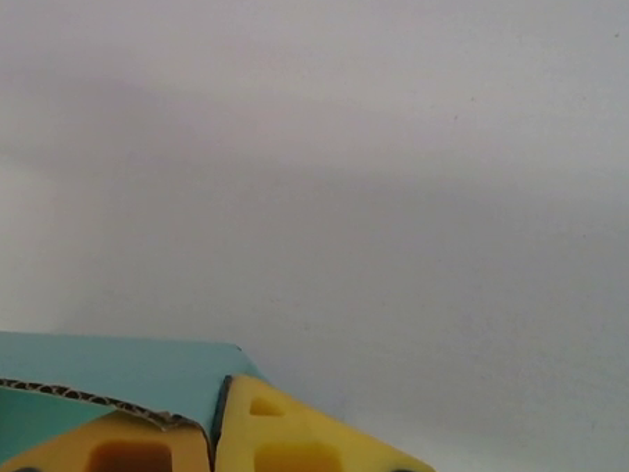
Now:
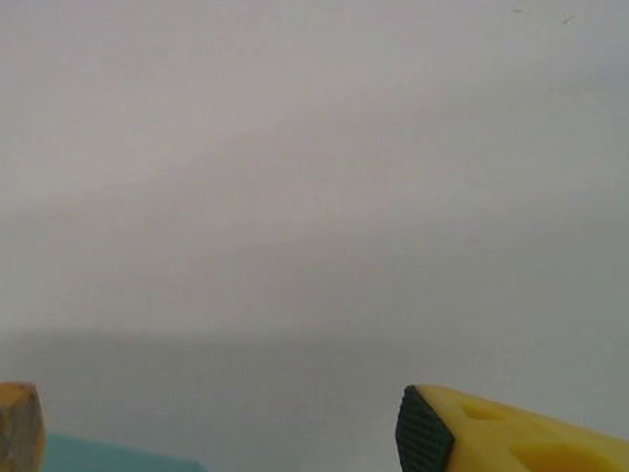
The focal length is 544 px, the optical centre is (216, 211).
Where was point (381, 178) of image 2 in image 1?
[564, 117]
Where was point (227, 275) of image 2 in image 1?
[302, 197]
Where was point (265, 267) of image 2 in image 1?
[356, 201]
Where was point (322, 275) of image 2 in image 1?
[431, 237]
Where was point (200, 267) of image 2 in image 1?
[272, 175]
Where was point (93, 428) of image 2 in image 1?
[103, 334]
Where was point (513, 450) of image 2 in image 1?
on the gripper
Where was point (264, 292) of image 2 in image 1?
[345, 235]
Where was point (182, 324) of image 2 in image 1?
[231, 243]
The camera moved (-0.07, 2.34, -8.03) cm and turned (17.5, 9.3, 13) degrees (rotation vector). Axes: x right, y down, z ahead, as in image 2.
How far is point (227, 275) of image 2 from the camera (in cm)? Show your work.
In image 1: (302, 197)
Lens distortion: small
Without the rotation = (302, 197) rotated by (-17.5, -9.3, -13) degrees = (228, 356)
Parallax in y = 356 − 275 = 81 px
Pixels from centre = 356 − 211 = 145 px
Depth = (focal length × move down − pixels from centre × move ahead) ÷ parallax = (544 × 2.34 − 145 × (-8.03)) ÷ 81 = (1272.96 − (-1164.35)) ÷ 81 = 2437.31 ÷ 81 = 30.1 cm
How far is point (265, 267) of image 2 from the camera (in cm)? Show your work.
In image 1: (356, 201)
Lens distortion: small
Without the rotation = (356, 201) rotated by (-17.5, -9.3, -13) degrees = (281, 346)
Parallax in y = 346 − 267 = 79 px
Pixels from centre = 346 − 211 = 135 px
Depth = (focal length × move down − pixels from centre × move ahead) ÷ parallax = (544 × 2.34 − 135 × (-8.03)) ÷ 79 = (1272.96 − (-1084.05)) ÷ 79 = 2357.01 ÷ 79 = 29.8 cm
